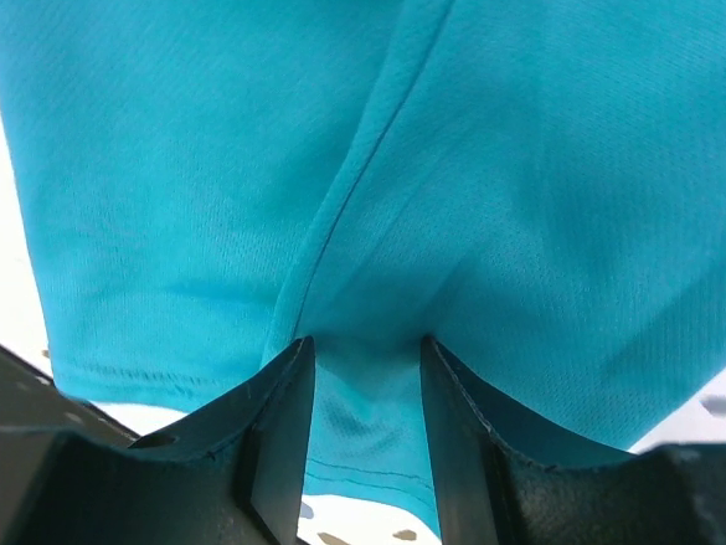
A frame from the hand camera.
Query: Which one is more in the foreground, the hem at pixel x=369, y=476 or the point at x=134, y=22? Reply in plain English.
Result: Depth-wise, of the hem at pixel x=369, y=476 and the point at x=134, y=22, the nearer is the point at x=134, y=22.
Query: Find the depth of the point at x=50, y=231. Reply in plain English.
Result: The depth of the point at x=50, y=231 is 0.152 metres.
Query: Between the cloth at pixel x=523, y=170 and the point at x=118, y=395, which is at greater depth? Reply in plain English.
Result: In this photo, of the cloth at pixel x=523, y=170 and the point at x=118, y=395, the more distant one is the point at x=118, y=395.
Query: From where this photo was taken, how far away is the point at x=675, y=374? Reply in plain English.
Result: The range from the camera to the point at x=675, y=374 is 0.127 metres.
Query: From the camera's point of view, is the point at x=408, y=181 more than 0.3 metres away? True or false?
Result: false
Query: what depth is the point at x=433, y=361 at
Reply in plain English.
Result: The distance between the camera and the point at x=433, y=361 comes out to 0.124 metres.
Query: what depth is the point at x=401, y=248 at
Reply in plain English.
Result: Judging by eye, the point at x=401, y=248 is 0.129 metres from the camera.
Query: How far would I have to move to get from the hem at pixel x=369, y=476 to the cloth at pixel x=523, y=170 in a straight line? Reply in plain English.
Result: The real-world distance between the hem at pixel x=369, y=476 and the cloth at pixel x=523, y=170 is approximately 0.126 metres.
